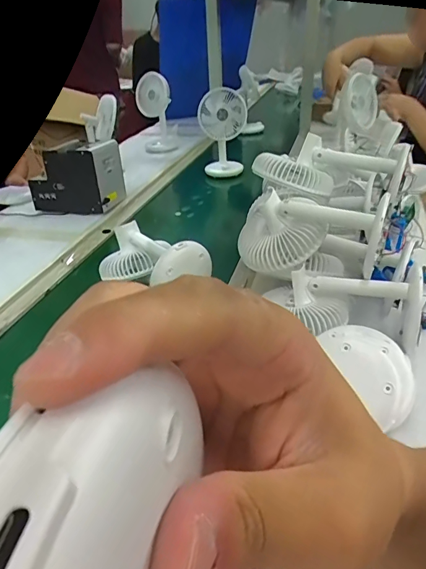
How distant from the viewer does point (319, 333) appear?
529 millimetres

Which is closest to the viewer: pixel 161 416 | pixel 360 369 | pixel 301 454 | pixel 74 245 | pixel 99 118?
pixel 161 416

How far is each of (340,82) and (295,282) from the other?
1.307 metres

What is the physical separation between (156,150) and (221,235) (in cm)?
46.0

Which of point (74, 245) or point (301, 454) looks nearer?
point (301, 454)

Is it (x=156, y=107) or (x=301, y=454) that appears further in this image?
(x=156, y=107)

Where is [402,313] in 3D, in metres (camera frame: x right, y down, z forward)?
(0.257, 0.039, 0.575)

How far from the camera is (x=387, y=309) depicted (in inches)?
23.34

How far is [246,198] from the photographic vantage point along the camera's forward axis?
136.7 cm

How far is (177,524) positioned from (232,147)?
194.5 cm

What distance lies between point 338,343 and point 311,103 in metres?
1.690

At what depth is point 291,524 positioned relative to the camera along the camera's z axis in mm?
99

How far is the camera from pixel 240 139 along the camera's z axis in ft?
6.223

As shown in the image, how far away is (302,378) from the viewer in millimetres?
116

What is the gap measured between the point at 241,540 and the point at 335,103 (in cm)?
183.0

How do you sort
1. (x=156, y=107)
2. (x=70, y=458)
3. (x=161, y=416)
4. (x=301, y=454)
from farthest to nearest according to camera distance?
(x=156, y=107) → (x=301, y=454) → (x=161, y=416) → (x=70, y=458)

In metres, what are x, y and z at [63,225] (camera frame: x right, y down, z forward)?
(-0.337, -0.133, 0.952)

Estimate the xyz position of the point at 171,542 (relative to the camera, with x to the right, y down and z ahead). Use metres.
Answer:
(-0.008, 0.049, 0.080)

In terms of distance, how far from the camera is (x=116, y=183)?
1.051 m

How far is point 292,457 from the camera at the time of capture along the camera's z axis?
0.117 metres

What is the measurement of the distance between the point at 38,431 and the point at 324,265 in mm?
574

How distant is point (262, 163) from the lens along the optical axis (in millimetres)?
671

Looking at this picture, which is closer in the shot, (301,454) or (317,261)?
(301,454)
